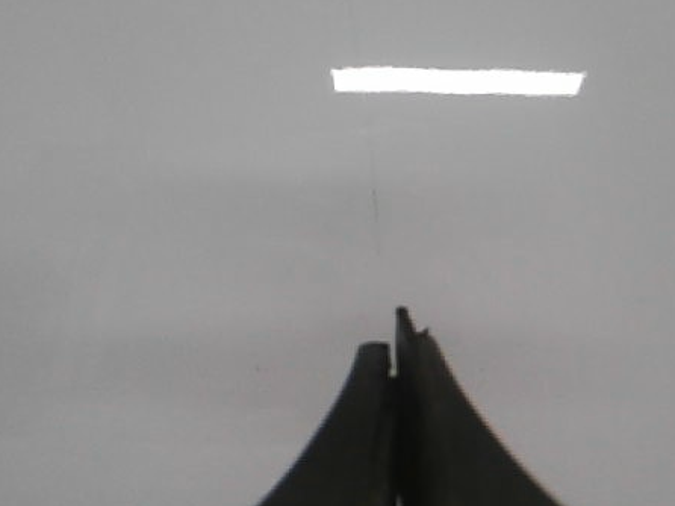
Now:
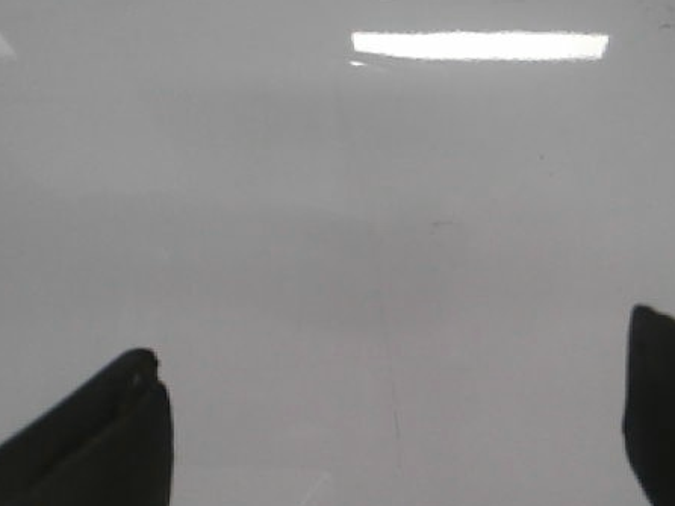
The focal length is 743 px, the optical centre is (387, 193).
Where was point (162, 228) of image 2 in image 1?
out of view
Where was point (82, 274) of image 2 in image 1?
[20, 31]
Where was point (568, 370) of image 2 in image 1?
[567, 141]
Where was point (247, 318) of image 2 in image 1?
[207, 84]
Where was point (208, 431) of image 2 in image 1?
[161, 218]
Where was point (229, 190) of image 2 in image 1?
out of view
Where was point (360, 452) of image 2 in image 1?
[334, 241]
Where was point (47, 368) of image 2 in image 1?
out of view
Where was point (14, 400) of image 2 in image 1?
out of view
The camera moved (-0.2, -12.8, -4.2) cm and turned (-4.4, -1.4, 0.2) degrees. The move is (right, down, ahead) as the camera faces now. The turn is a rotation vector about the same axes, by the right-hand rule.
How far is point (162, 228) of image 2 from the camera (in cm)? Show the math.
Same point in image 1: out of view, so can't triangulate
Estimated depth ~ 34.4 cm
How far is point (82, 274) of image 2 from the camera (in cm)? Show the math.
Same point in image 1: (20, 31)
Lens distortion: small
Without the rotation = (20, 31) rotated by (4.4, 1.4, -0.2) degrees = (35, -26)
Shift in y = -26 - 274 = -300 px
Pixels from centre = -26 - 193 = -219 px
Depth = (focal length * move down - pixels from centre * move ahead) / shift = (743 * (-12.8) - (-219) * (-4.2)) / (-300) = (-9510.4 - 919.8) / (-300) = -10430.2 / (-300) = 34.8 cm
